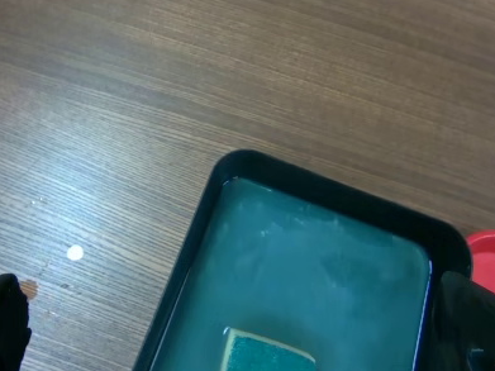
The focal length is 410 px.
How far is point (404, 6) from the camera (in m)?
0.404
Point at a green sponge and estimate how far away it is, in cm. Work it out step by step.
Position in the image: (260, 358)
Opposite edges: (224, 353), (307, 353)
Apparent span = 307 − 224 = 83 px
Real span ≈ 5.1 cm
Depth = focal length × real span / apparent span = 410 × 5.1 / 83 = 25.2 cm
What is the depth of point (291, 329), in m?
0.285
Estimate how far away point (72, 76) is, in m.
0.348
